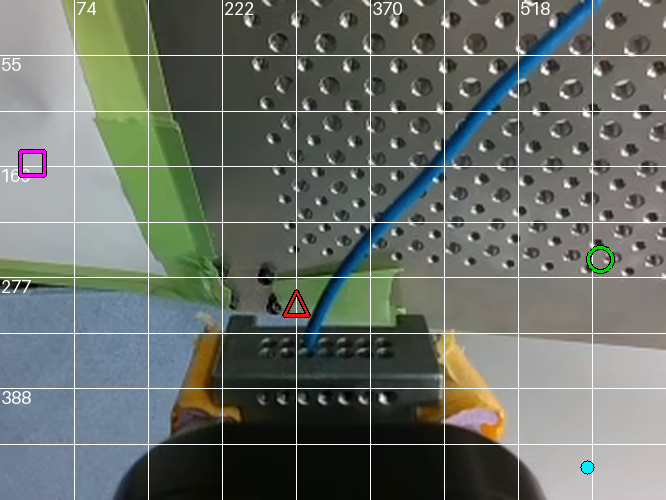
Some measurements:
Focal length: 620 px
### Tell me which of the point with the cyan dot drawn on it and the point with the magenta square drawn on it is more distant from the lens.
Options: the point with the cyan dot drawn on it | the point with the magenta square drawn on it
the point with the cyan dot drawn on it

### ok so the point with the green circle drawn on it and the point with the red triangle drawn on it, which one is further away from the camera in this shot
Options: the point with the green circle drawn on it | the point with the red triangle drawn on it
the point with the red triangle drawn on it

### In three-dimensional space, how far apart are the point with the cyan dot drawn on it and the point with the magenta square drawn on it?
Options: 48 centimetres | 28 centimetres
48 centimetres

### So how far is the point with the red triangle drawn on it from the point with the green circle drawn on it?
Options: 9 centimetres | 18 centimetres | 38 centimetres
18 centimetres

